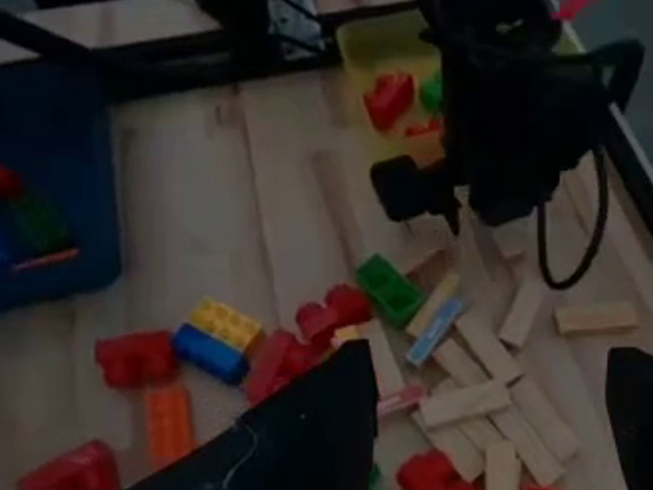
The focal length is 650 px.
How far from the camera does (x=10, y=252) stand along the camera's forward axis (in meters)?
0.67

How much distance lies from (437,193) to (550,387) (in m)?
0.20

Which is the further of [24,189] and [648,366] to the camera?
[24,189]

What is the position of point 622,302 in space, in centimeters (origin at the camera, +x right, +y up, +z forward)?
(28.4, -5.5, 58.3)

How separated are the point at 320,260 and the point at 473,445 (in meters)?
0.24

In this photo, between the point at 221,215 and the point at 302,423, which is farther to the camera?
the point at 221,215

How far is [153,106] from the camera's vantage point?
794 millimetres

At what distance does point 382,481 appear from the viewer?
528mm

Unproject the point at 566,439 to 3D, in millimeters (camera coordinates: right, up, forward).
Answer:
(203, -165, 518)

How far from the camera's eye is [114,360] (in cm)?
58.9

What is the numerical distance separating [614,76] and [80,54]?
61.0 centimetres

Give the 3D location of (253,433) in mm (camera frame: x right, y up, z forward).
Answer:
(-8, -21, 75)

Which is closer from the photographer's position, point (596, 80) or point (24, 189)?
point (596, 80)

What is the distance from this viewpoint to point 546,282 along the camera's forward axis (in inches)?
23.78

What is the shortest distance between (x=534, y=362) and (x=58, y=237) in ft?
1.53

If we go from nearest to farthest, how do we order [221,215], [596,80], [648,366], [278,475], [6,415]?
[278,475]
[648,366]
[596,80]
[6,415]
[221,215]

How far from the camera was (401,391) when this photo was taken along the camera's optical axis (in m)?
0.55

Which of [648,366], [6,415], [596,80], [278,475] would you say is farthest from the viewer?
[6,415]

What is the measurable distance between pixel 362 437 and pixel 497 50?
39.4 cm

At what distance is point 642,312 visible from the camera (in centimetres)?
58.6

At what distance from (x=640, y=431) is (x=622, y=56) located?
2.495ft

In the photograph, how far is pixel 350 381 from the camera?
9.0 centimetres

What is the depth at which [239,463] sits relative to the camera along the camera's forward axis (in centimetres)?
6.8
